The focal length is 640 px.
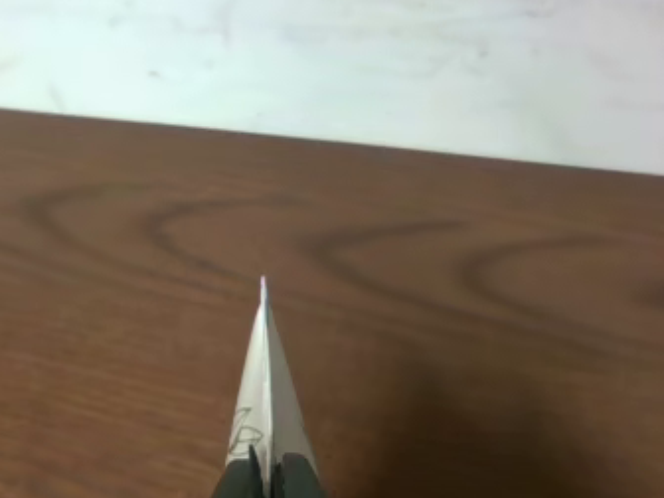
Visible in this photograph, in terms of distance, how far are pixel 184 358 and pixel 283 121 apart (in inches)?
7.69

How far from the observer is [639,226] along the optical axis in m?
0.416

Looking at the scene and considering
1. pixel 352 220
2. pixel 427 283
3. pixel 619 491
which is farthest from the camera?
pixel 352 220

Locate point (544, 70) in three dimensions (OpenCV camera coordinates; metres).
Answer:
(0.125, -0.106, 0.400)

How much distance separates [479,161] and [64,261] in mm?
286

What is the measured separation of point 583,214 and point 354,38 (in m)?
0.181

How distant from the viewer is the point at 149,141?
47.0cm

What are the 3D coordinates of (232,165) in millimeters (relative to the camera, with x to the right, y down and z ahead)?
(-72, -59, 453)

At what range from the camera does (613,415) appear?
33.0 centimetres

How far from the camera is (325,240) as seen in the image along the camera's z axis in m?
0.406

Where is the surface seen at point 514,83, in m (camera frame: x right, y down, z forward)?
(0.111, -0.101, 0.411)

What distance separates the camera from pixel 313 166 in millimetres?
451

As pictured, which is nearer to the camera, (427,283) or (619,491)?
(619,491)

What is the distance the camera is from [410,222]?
417 millimetres

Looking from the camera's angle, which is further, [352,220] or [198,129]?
[198,129]

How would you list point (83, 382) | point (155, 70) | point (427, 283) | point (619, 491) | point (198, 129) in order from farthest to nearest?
1. point (198, 129)
2. point (155, 70)
3. point (427, 283)
4. point (83, 382)
5. point (619, 491)

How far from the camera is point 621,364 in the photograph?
0.351 m

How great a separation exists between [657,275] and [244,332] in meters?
0.242

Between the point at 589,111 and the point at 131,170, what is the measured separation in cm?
30.5

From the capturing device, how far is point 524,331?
363 mm

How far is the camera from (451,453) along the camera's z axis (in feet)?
1.034

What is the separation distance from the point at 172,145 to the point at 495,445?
0.986 feet
